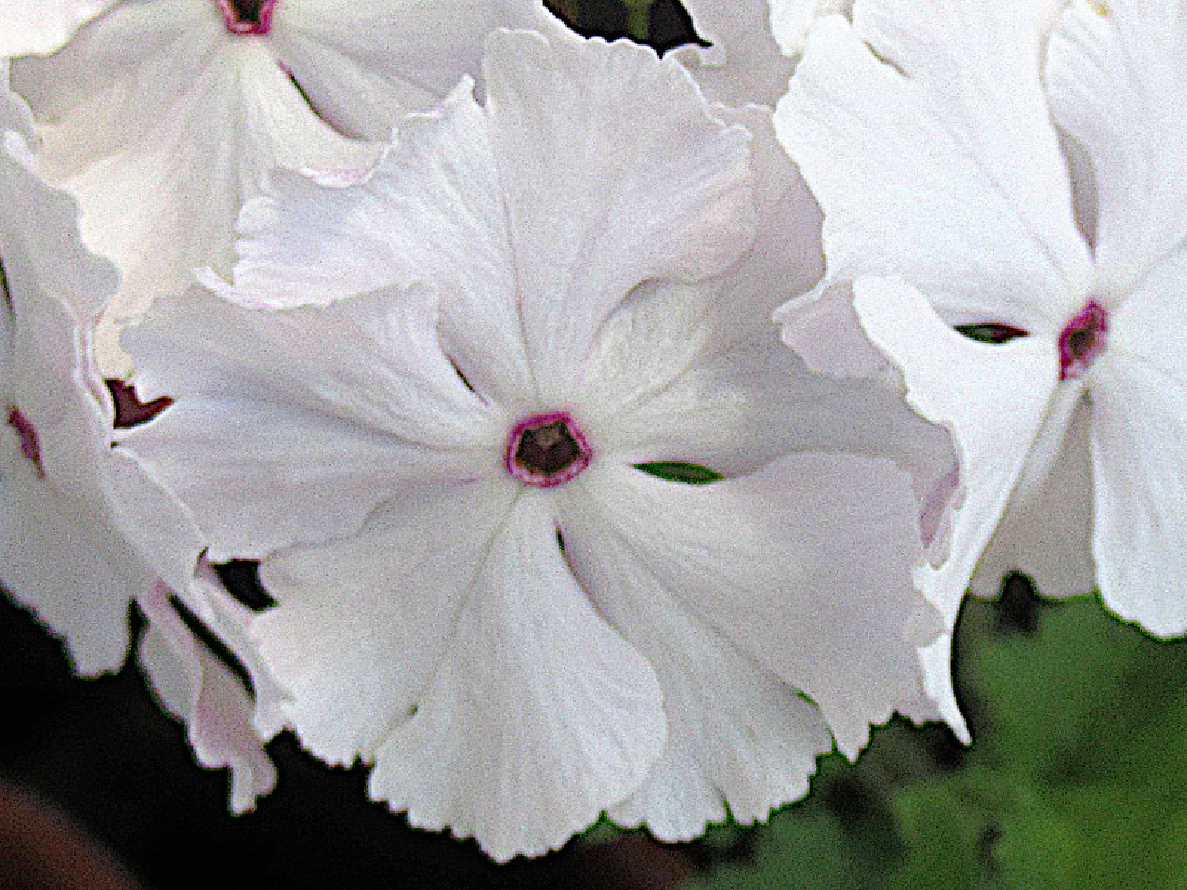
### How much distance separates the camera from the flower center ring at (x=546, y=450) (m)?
0.114 m

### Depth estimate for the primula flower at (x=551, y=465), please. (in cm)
11.4 cm

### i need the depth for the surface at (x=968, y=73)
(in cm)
10.4 cm

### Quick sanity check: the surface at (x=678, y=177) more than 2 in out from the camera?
yes

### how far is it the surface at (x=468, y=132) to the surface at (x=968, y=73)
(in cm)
2.2 cm

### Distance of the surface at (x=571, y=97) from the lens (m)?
0.101 m

